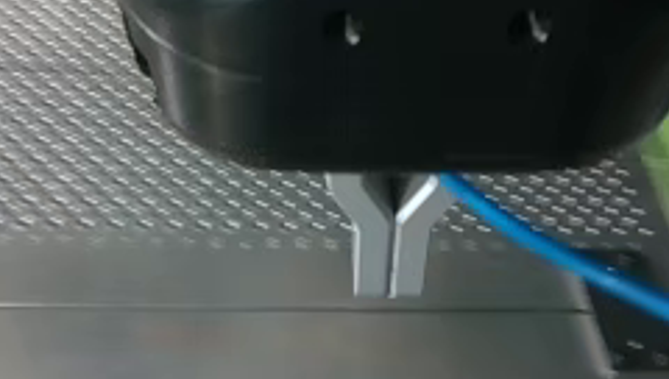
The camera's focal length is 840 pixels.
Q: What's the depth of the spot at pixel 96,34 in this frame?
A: 71.9 cm
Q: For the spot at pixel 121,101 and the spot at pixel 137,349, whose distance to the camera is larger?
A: The spot at pixel 121,101
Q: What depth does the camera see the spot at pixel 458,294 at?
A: 56.7 cm
